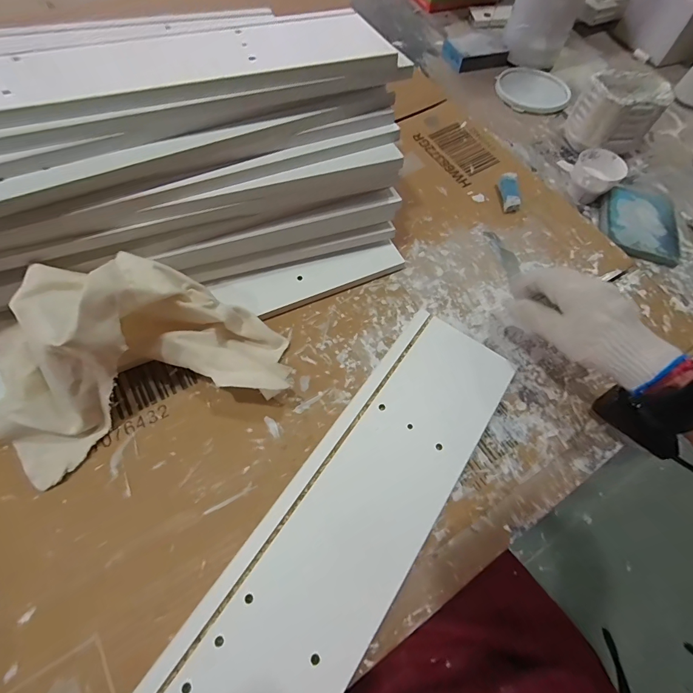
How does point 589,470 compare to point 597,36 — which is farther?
point 597,36

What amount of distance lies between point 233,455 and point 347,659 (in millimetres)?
182

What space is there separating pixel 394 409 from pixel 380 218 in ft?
0.72

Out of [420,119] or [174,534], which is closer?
[174,534]

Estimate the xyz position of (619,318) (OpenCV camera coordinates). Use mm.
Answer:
(230, -24, 315)

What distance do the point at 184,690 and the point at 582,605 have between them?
1.21 meters

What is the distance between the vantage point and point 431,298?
0.44 meters

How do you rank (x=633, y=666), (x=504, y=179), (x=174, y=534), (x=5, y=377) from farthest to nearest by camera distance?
(x=633, y=666)
(x=504, y=179)
(x=5, y=377)
(x=174, y=534)

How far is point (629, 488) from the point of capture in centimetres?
102.2

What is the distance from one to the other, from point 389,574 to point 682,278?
517mm

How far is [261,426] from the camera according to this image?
0.36 meters

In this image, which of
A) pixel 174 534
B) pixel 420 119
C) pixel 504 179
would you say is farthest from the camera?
pixel 420 119

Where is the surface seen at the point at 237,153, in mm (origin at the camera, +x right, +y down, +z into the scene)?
(-105, -186, 360)

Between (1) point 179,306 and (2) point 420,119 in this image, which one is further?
(2) point 420,119

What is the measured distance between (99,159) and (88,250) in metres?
0.08

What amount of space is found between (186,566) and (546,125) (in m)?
0.79

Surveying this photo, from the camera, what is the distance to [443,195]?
0.52 meters

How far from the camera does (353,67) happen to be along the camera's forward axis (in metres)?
0.33

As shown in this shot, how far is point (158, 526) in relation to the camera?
0.32m

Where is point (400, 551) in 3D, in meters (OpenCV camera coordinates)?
(0.046, 0.174, 0.317)

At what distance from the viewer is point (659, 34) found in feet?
2.29

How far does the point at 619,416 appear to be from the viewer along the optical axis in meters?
0.35

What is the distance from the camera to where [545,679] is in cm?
30.6
